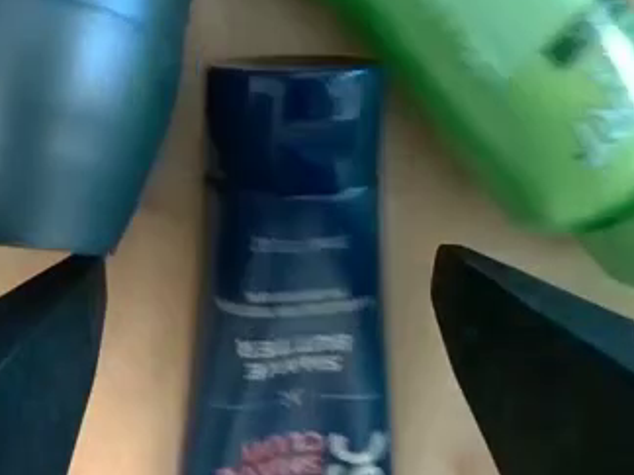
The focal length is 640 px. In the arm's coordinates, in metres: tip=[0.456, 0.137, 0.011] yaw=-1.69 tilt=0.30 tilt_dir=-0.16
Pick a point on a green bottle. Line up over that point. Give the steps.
Green bottle: at (484, 42)
Going straight down, the gripper lands at: (287, 286)
Error right in the image ≈ 0.028 m
Error up in the image ≈ 0.041 m
Image right, in the arm's axes = (cos(yaw), sin(yaw)) = (cos(-1.69), sin(-1.69)) = (-0.119, -0.993)
Image up, in the arm's axes = (-sin(yaw), cos(yaw)) = (0.993, -0.119)
Move = error right × image right + error up × image up = 0.028 × (-0.119, -0.993) + 0.041 × (0.993, -0.119) = (0.037, -0.033) m
Target = tip + move = (0.456, 0.137) + (0.037, -0.033) = (0.493, 0.104) m
Length of the move = √(0.037² + (-0.033)²) = 0.050 m
Lined up before the move (within 0.02 m)? 0.050 ≥ 0.02, so no
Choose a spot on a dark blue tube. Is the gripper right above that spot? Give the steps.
Dark blue tube: at (284, 313)
Going straight down, the gripper lands at: (287, 286)
Error right in the image ≈ -0.001 m
Error up in the image ≈ -0.003 m
Image right, in the arm's axes = (cos(yaw), sin(yaw)) = (cos(-1.69), sin(-1.69)) = (-0.119, -0.993)
Image up, in the arm's axes = (-sin(yaw), cos(yaw)) = (0.993, -0.119)
Move = error right × image right + error up × image up = -0.001 × (-0.119, -0.993) + (-0.003) × (0.993, -0.119) = (-0.003, 0.001) m
Target = tip + move = (0.456, 0.137) + (-0.003, 0.001) = (0.453, 0.138) m
Length of the move = √((-0.003)² + 0.001²) = 0.003 m
Lined up (within 0.02 m)? 0.003 < 0.02, so yes
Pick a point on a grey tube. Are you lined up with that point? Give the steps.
Grey tube: at (34, 42)
Going straight down, the gripper lands at: (287, 286)
Error right in the image ≈ -0.035 m
Error up in the image ≈ 0.037 m
Image right, in the arm's axes = (cos(yaw), sin(yaw)) = (cos(-1.69), sin(-1.69)) = (-0.119, -0.993)
Image up, in the arm's axes = (-sin(yaw), cos(yaw)) = (0.993, -0.119)
Move = error right × image right + error up × image up = -0.035 × (-0.119, -0.993) + 0.037 × (0.993, -0.119) = (0.041, 0.030) m
Target = tip + move = (0.456, 0.137) + (0.041, 0.030) = (0.497, 0.167) m
Length of the move = √(0.041² + 0.030²) = 0.051 m
Lined up (within 0.02 m)? 0.051 ≥ 0.02, so no
